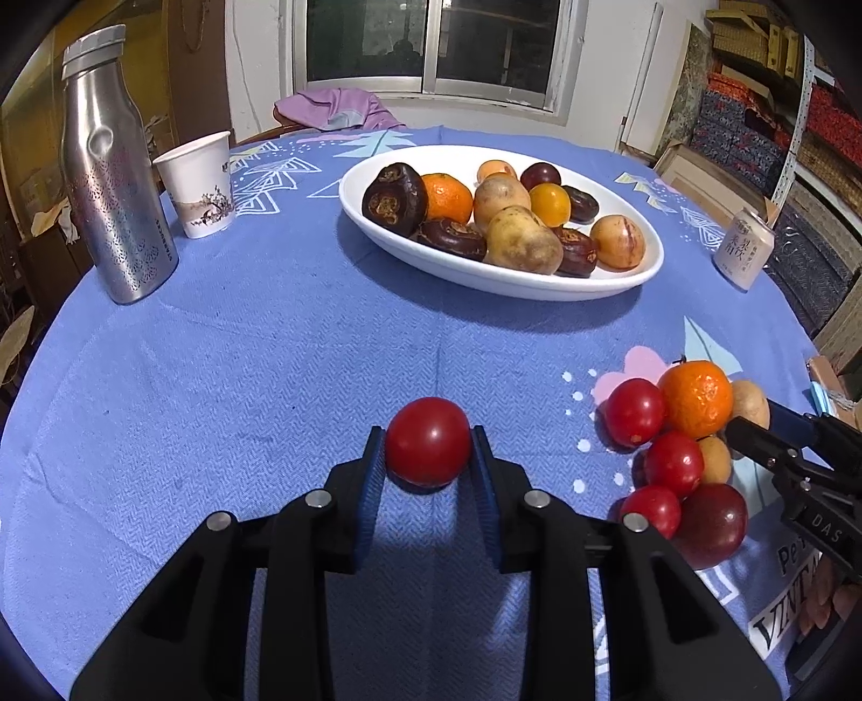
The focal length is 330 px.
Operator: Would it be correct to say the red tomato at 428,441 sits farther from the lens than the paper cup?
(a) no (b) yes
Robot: (a)
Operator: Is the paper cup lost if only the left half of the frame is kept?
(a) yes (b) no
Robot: (b)
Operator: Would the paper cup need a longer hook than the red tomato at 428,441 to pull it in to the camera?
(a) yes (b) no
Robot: (a)
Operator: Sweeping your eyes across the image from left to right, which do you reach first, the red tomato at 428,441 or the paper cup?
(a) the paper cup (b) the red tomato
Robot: (a)
